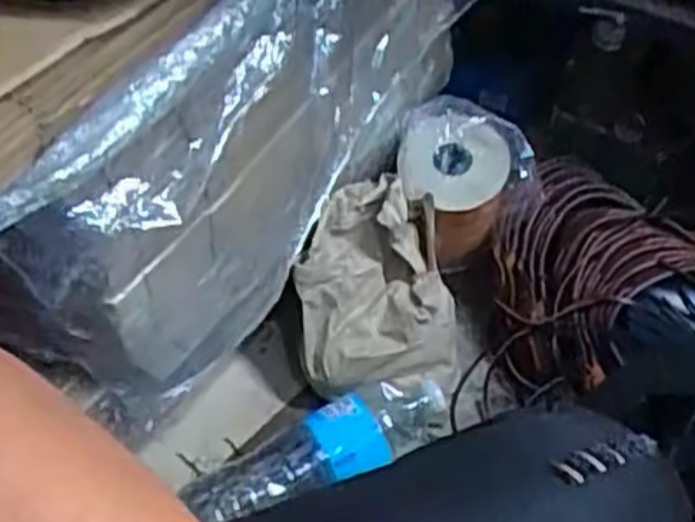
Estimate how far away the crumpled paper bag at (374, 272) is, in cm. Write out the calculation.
Edge pixels: (386, 173), (386, 381)
True span ≈ 18.5 cm
Span in pixels = 381 - 173 = 208 px
Focal length ≈ 920 px
Depth = focal length × true span / span in pixels = 920 × 18.5 / 208 = 81.8 cm
